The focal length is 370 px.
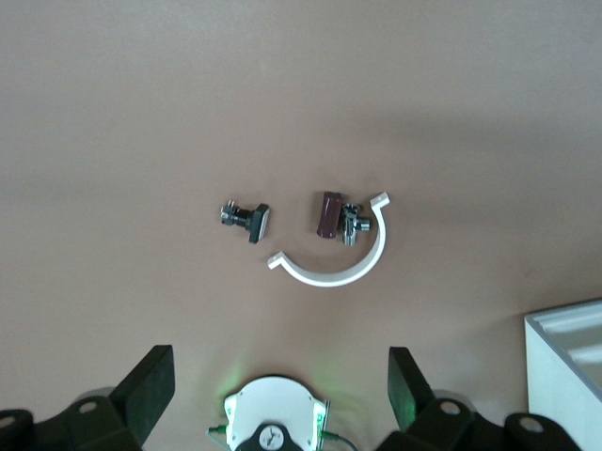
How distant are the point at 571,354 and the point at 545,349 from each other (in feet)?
0.103

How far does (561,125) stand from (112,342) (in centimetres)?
76.1

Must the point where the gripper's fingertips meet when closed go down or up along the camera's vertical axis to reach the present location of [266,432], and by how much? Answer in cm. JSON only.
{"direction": "down", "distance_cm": 26.2}

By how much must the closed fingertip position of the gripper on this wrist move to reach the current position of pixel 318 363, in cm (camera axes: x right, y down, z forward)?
(3.6, 17.4, 47.9)

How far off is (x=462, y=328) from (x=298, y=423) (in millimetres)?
322

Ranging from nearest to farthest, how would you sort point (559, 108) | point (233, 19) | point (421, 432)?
point (421, 432), point (233, 19), point (559, 108)

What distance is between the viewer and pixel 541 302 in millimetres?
590

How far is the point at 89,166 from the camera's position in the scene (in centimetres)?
49.8

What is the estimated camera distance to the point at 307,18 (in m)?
0.422

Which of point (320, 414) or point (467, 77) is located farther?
point (320, 414)

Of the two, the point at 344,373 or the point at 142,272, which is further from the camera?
the point at 344,373

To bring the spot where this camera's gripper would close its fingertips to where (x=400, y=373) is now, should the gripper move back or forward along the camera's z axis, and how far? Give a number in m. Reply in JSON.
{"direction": "back", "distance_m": 0.032}

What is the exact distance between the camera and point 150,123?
1.552 ft

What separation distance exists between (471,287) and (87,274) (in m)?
0.607

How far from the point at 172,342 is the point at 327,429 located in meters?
0.351

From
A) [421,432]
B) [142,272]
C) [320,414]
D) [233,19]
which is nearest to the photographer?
[421,432]

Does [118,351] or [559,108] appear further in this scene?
[118,351]

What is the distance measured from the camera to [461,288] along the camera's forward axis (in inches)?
22.76

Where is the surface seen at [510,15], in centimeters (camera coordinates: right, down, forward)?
(24.0, -24.9, 42.0)

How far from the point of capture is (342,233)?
52.9cm

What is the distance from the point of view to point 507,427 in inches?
3.93

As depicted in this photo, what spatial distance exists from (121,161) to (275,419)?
468 mm

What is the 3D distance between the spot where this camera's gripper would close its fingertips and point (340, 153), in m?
0.368

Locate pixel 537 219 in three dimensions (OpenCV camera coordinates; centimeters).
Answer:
(34.1, -1.5, 52.8)

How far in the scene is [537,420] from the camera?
0.316 feet

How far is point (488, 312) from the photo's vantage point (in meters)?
0.598

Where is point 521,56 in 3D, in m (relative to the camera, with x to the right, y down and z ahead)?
(0.264, -0.210, 0.438)
